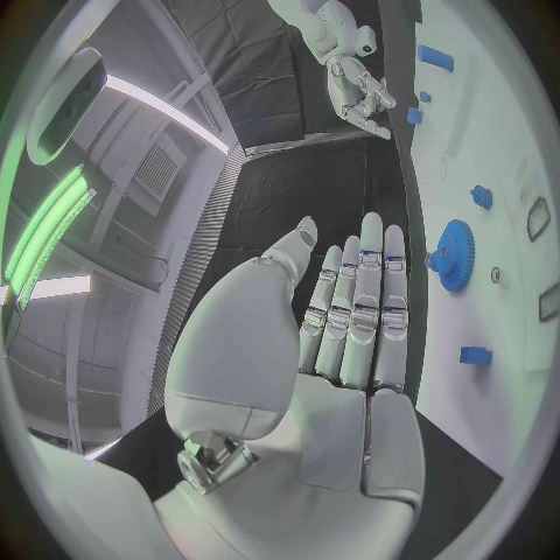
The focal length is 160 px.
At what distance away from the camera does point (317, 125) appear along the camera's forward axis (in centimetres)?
98.7

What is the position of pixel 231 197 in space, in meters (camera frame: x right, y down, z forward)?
(-0.449, -0.598, 1.263)

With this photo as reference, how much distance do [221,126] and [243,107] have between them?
1.332m

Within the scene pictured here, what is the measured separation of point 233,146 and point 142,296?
70.51 inches

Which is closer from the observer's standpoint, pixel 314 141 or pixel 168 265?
pixel 314 141

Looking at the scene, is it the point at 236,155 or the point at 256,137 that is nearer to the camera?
the point at 256,137

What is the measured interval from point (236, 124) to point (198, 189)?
81.7 cm

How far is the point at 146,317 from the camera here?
130.7 centimetres

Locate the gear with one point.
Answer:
(453, 254)

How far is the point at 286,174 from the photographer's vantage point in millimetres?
1029

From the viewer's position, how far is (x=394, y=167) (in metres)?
0.679

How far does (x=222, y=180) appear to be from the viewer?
1481mm

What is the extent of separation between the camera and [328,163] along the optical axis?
0.891m

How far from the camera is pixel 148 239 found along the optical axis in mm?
1410

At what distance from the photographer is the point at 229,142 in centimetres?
171.4

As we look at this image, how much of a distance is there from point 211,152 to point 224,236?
135.9 cm

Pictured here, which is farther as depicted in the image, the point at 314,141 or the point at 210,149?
the point at 210,149

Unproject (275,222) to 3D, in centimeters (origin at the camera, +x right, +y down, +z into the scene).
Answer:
(-4.3, -30.2, 95.1)
